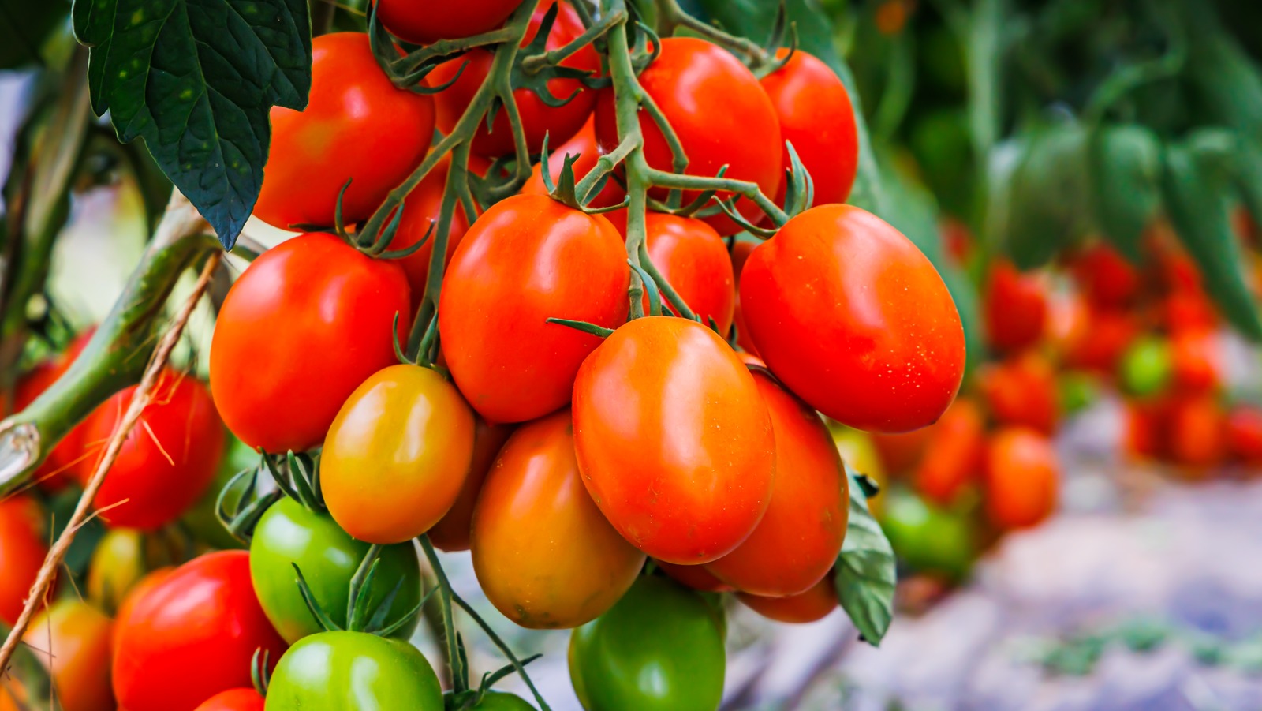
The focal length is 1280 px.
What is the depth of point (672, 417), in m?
0.285
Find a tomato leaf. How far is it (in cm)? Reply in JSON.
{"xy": [866, 570], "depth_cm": 37.0}
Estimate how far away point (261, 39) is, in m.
0.312
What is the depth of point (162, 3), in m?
0.306
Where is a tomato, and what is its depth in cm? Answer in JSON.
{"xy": [673, 439], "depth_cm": 28.4}
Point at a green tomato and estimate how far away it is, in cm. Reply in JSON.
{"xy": [323, 571], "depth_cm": 33.3}
